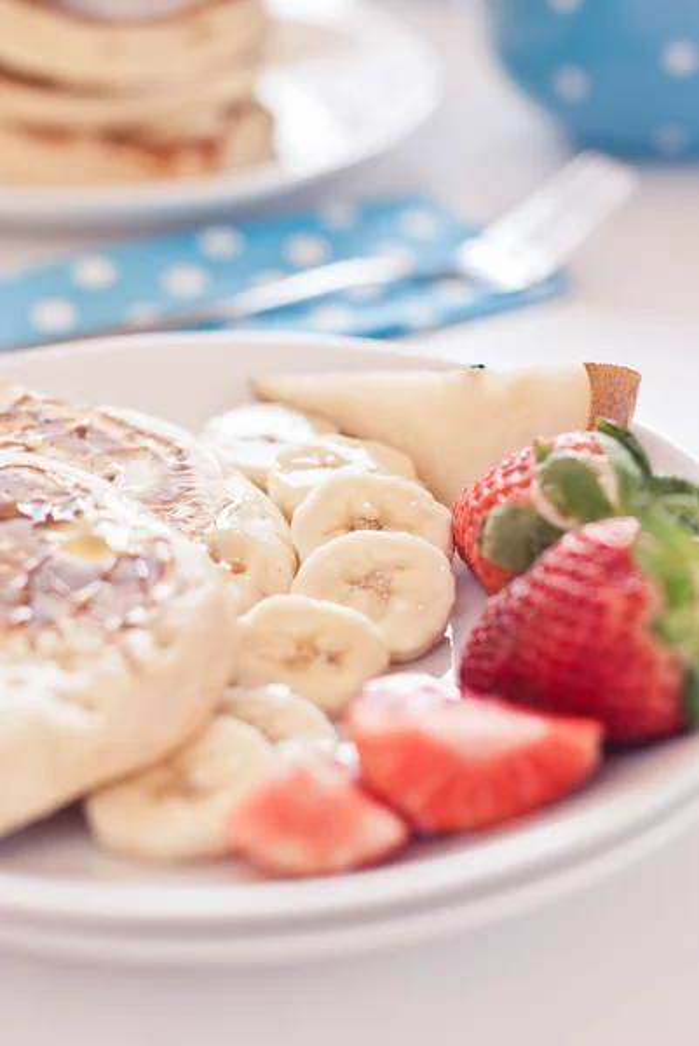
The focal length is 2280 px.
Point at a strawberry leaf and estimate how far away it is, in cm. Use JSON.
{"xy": [515, 537], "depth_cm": 38.6}
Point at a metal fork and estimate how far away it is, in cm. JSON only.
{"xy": [473, 260], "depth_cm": 62.3}
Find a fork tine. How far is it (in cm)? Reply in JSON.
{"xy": [565, 203], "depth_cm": 64.8}
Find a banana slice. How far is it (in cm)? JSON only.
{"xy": [183, 797], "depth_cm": 35.5}
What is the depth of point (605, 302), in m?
0.617
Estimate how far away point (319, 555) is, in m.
0.410
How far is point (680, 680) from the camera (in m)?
0.355
